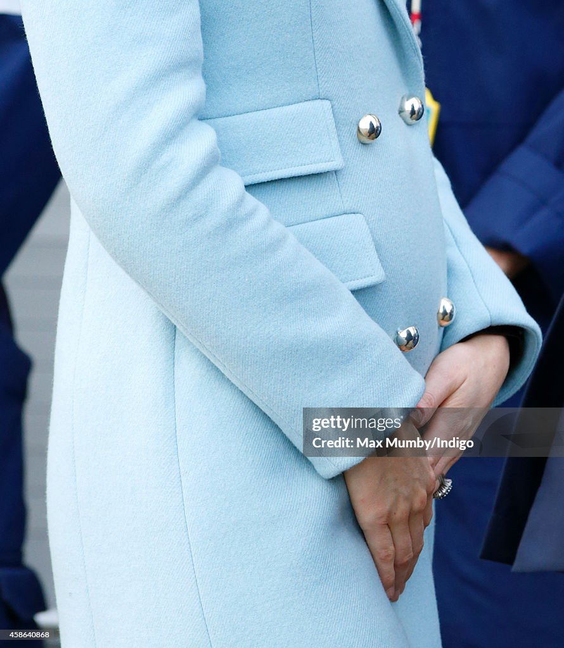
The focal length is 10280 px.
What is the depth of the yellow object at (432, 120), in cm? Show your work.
Edge pixels: (427, 89), (433, 145)
True size ~ 5.7 cm
Size in pixels = sqrt((433 - 427)**2 + (145 - 89)**2) = 56 px
Distance from the camera = focal length * true size / size in pixels = 10280 * 5.7 / 56 = 1046.4 cm
